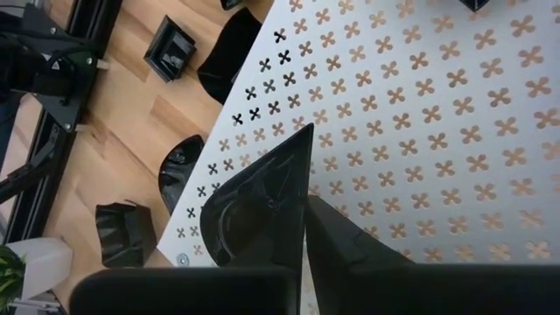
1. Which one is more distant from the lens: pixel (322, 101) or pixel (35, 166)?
Pixel (35, 166)
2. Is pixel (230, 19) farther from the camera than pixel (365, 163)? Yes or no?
Yes
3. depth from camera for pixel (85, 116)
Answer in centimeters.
Around 43.7 cm
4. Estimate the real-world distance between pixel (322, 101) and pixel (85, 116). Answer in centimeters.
Around 44.3 cm
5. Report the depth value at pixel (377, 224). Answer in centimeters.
Around 12.2 cm
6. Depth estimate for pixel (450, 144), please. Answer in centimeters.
Around 10.9 cm
